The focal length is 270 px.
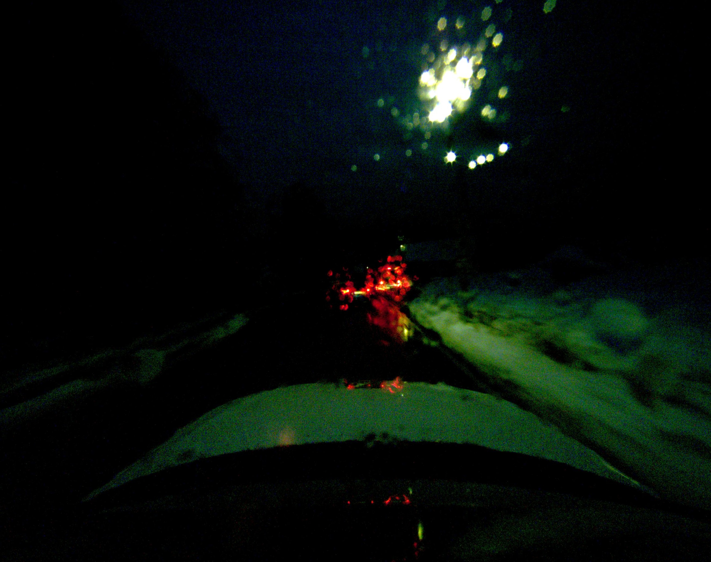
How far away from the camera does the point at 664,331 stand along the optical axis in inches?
198

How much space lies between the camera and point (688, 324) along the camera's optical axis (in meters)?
5.35

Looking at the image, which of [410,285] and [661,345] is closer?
[661,345]

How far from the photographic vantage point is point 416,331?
7.42 m

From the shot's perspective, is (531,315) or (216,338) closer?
(531,315)

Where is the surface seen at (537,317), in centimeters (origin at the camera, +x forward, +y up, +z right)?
(708, -99, 472)

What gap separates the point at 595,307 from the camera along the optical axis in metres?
7.89

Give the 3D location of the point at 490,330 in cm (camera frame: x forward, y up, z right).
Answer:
(610, -115, 298)

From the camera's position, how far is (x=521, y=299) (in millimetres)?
10616

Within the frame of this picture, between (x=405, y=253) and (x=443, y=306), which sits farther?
(x=405, y=253)

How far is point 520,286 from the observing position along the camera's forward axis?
14.9 metres

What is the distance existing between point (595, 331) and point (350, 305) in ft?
41.1

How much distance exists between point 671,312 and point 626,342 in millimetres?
3518

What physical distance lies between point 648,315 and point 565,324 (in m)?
2.40

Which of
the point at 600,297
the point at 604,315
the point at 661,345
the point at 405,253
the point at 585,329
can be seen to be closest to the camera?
the point at 661,345

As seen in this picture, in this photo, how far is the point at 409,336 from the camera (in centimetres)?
719

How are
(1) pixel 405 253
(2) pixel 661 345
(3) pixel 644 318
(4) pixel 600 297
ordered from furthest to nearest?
1. (1) pixel 405 253
2. (4) pixel 600 297
3. (3) pixel 644 318
4. (2) pixel 661 345

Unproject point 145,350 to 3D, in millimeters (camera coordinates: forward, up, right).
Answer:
(6909, -1833, -5585)

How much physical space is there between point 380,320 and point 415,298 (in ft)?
25.8

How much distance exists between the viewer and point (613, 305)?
26.0ft

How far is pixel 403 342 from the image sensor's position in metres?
6.54

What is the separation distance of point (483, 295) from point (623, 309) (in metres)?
6.12

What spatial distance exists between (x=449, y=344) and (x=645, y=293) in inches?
321
